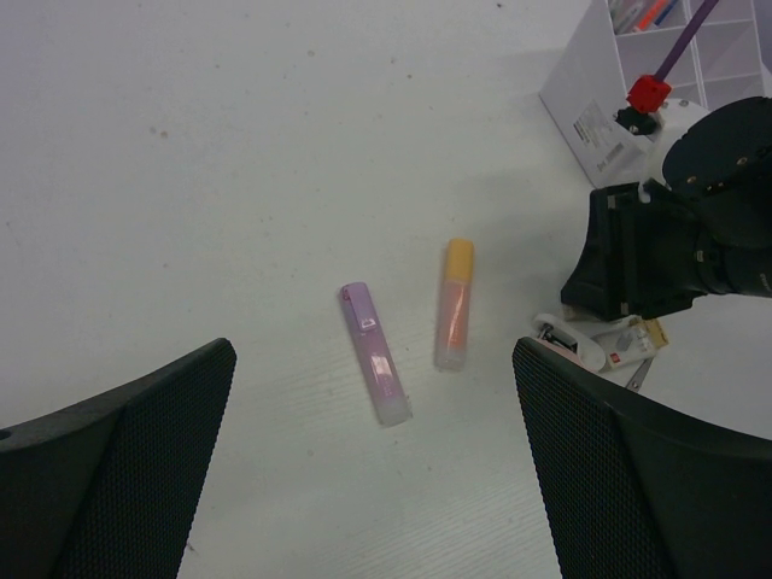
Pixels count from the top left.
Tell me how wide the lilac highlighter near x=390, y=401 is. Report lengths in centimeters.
2.5 centimeters
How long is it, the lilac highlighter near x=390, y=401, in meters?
0.118 meters
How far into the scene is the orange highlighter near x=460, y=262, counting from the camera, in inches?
16.3 inches
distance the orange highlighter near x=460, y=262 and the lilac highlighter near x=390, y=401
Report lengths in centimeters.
13.5 centimeters
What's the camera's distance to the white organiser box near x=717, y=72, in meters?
0.509 meters
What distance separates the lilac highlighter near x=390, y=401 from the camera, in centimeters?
36.5 centimeters
